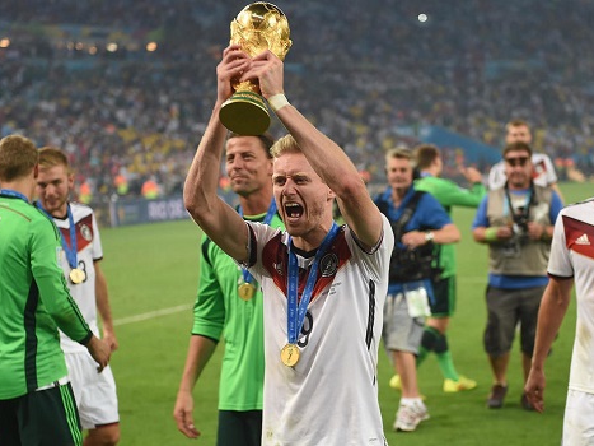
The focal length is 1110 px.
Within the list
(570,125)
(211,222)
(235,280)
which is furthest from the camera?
(570,125)

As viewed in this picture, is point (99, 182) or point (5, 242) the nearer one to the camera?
point (5, 242)

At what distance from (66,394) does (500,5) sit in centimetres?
5645

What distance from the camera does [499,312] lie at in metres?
9.13

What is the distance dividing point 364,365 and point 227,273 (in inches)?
61.2

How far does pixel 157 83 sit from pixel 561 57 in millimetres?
24362

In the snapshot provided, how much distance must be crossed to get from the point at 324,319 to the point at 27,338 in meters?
2.23

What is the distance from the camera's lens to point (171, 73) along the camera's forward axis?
45101 millimetres

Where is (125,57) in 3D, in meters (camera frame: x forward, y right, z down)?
(44.30, -6.82, -6.55)

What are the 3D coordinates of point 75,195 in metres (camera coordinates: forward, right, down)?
(29.91, -5.93, -0.73)

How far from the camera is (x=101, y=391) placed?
22.1 feet

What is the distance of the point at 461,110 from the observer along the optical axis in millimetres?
52955

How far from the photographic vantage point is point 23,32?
135 feet

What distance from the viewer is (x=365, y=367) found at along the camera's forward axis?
359 cm

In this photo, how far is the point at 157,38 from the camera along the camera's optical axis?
46.2m

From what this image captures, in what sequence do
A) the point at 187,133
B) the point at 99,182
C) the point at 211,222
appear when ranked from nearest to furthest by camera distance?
1. the point at 211,222
2. the point at 99,182
3. the point at 187,133

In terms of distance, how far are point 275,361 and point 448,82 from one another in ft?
170

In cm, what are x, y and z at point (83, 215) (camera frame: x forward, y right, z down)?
(724, -139, -5)

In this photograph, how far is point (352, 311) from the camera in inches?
141

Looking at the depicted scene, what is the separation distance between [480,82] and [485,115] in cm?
282

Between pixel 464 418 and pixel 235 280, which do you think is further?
pixel 464 418

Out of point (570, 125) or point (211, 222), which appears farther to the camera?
point (570, 125)

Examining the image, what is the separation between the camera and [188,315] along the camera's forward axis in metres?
14.8
